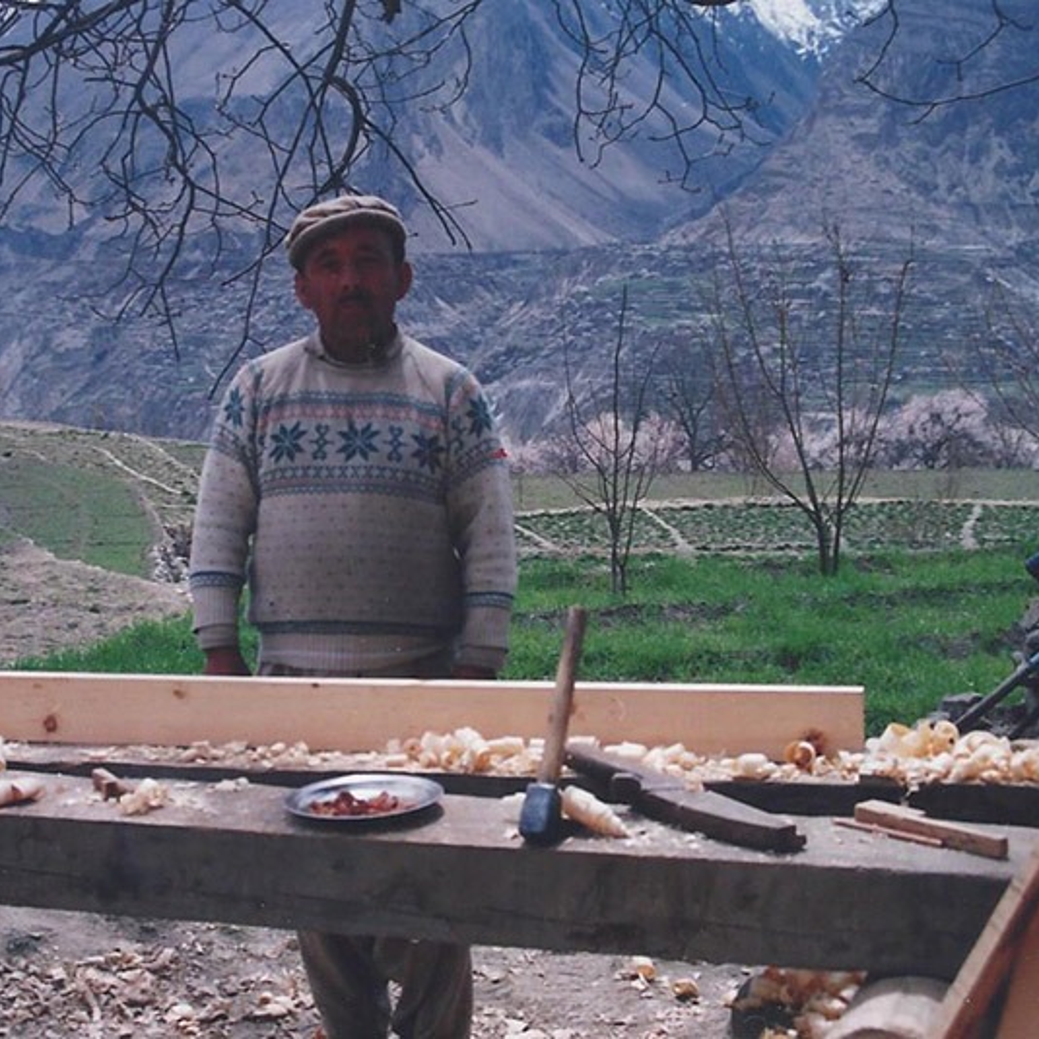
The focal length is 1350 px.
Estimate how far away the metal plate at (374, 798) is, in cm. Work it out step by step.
Opposite edges: (287, 799), (441, 798)
True size across the view ≈ 24.2 cm
Size in the image = √((441 - 287)² + (799 - 798)²) = 154 px
Distance from the camera = focal length × true size / size in the image = 1350 × 24.2 / 154 = 212.1 cm
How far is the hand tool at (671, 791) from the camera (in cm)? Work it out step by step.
Opposite edges: (565, 758), (802, 848)
True size across the view ≈ 37.2 cm
Size in the image = √((802 - 565)² + (848 - 758)²) = 254 px
Distance from the camera = focal length × true size / size in the image = 1350 × 37.2 / 254 = 197.7 cm
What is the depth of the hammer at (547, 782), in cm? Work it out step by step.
Opposite edges: (571, 607), (543, 845)
True size across the view ≈ 37.3 cm
Size in the image = √((571 - 543)² + (845 - 607)²) = 240 px
Distance from the camera = focal length × true size / size in the image = 1350 × 37.3 / 240 = 209.8 cm
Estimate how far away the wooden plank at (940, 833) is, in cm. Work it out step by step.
Opposite edges: (854, 809), (1009, 849)
True size across the view ≈ 22.2 cm
Size in the image = √((1009 - 854)² + (849 - 809)²) = 160 px
Distance from the camera = focal length × true size / size in the image = 1350 × 22.2 / 160 = 187.3 cm
